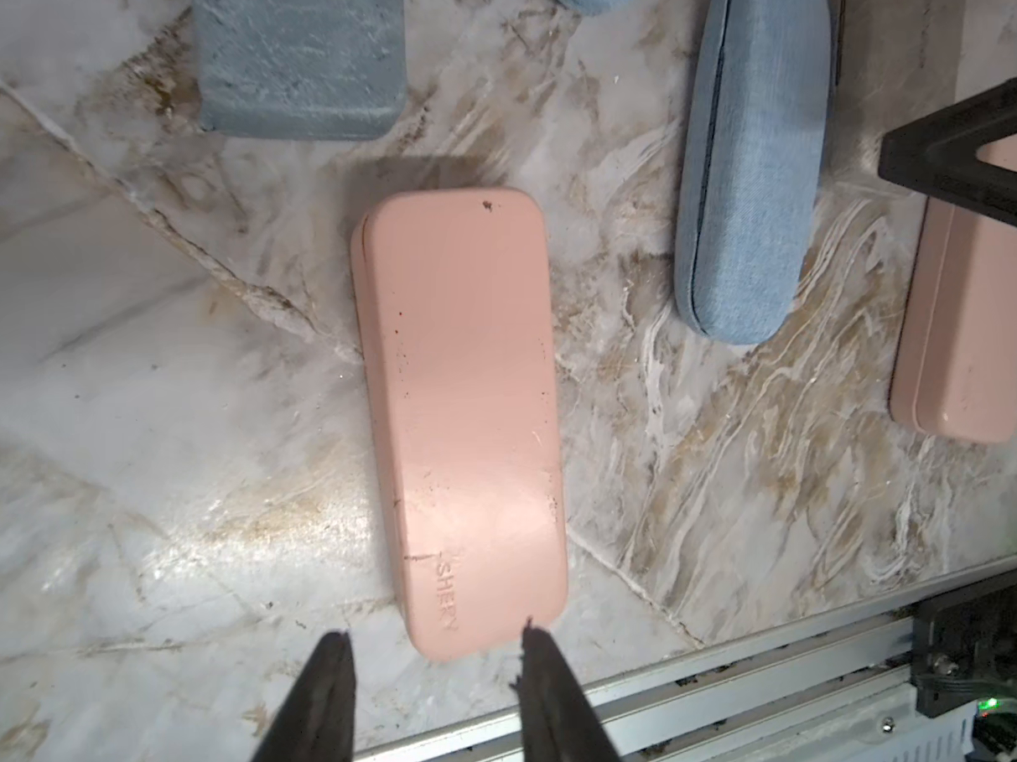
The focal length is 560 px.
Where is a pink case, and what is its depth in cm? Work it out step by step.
Position in the image: (459, 418)
Edges: (444, 189), (478, 651)
Size in pixels = sqrt((478 - 444)^2 + (651 - 189)^2) = 463 px
Real size ≈ 15.8 cm
Depth = focal length * real size / size in pixels = 560 * 15.8 / 463 = 19.1 cm
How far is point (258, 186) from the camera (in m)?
0.198
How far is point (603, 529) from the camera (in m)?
0.263
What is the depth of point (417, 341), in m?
0.192
